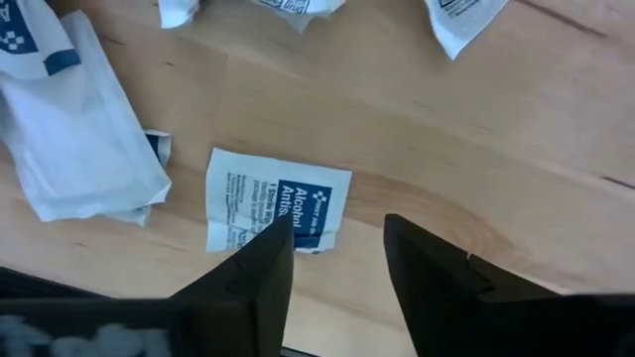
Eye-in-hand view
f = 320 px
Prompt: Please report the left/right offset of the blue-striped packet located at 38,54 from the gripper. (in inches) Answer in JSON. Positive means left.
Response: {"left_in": 3.4}

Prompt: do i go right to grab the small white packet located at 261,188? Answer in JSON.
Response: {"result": false}

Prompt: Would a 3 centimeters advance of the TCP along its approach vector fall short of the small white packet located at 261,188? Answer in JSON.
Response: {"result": false}

